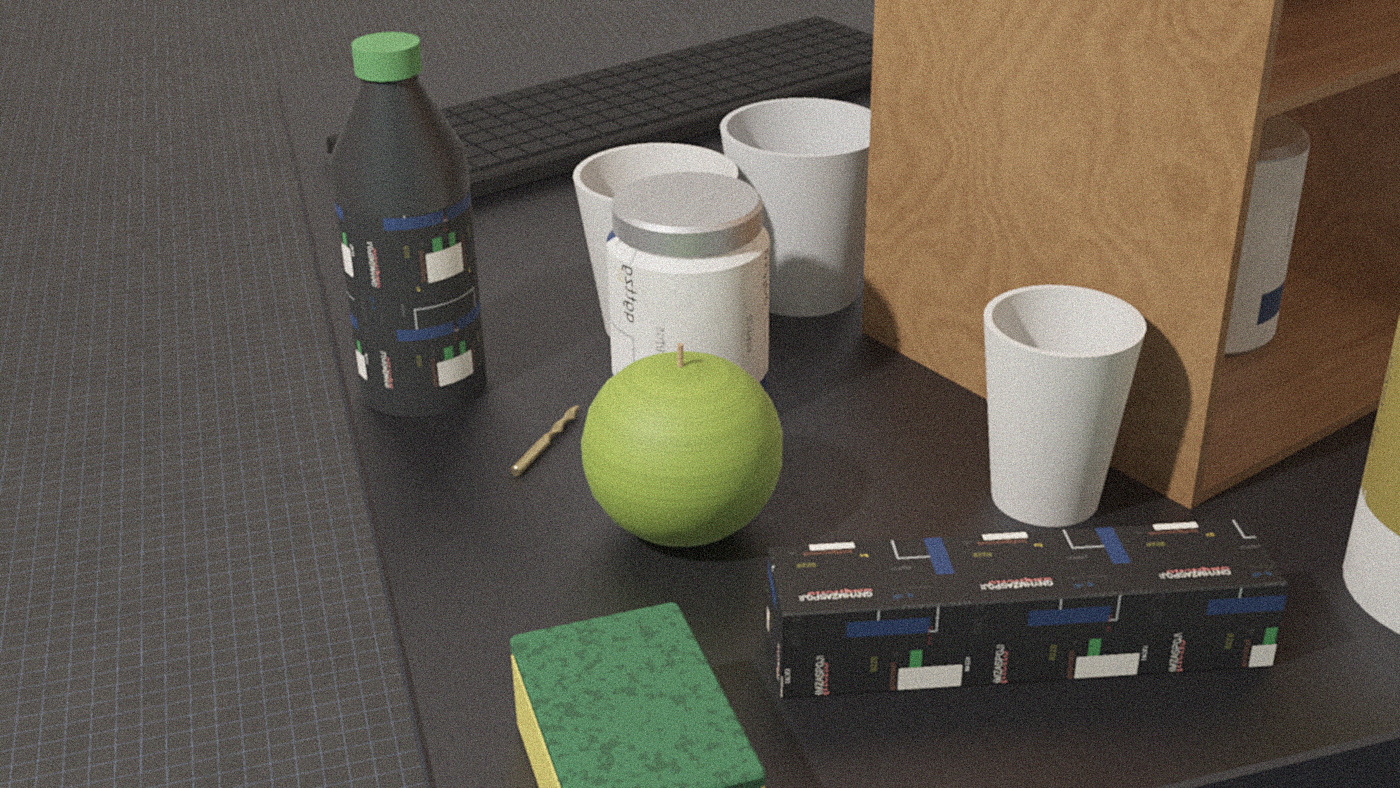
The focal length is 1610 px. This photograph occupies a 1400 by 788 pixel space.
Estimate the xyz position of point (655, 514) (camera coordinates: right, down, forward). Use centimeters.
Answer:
(-1.8, 4.8, 64.1)

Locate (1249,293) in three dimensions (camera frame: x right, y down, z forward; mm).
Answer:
(268, -49, 783)

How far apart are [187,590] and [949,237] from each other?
1.303m

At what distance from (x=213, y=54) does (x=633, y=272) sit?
310.1 centimetres

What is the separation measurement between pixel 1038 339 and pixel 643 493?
19.1 centimetres

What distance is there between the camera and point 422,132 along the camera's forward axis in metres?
0.720

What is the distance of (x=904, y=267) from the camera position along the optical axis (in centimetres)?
80.2

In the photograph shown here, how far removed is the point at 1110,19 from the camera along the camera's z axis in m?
0.650

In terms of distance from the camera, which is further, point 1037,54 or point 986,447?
point 986,447

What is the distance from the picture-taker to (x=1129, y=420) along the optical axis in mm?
710

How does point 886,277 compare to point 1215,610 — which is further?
point 886,277

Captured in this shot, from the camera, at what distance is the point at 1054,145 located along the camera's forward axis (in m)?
0.696

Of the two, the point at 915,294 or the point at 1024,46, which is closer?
the point at 1024,46

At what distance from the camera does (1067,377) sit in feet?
2.104

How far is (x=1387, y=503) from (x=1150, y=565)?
0.098 m

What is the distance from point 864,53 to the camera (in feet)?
3.957

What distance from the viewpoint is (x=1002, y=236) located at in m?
0.739
